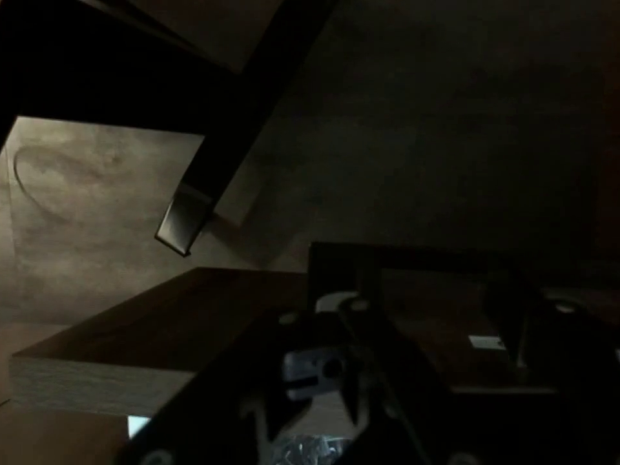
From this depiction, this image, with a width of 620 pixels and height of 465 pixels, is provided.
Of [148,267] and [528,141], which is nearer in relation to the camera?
[528,141]

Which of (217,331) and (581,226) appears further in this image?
(581,226)

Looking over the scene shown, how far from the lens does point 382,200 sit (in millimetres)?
962

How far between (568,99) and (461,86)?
20.0 centimetres

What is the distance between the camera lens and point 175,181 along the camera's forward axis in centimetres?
104.3

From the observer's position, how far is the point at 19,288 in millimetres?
1164

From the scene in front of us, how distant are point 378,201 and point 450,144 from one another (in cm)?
18.1

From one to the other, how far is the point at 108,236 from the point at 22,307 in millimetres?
289

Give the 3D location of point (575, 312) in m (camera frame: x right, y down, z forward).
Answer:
(0.070, 0.021, 0.120)

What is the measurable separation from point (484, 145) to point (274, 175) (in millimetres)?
426

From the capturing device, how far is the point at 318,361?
0.382 ft

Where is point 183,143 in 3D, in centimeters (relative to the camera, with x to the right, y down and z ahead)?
(-26.6, -18.9, 102.4)

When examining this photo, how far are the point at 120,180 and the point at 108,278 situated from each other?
0.228m

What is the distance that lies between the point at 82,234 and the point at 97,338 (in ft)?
3.290

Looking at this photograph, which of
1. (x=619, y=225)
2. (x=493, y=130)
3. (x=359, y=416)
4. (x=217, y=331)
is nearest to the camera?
(x=359, y=416)

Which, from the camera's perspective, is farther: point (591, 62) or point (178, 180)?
point (178, 180)

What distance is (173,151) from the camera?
103.2 centimetres

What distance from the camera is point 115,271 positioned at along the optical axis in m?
1.109

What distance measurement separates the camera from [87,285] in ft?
3.703

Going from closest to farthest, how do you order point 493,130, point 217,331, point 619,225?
point 217,331 < point 619,225 < point 493,130

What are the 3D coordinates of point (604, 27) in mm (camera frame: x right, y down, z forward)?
(535, -374, 827)

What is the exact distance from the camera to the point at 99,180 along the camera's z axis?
42.44 inches

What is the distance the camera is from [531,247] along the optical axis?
91.2 centimetres
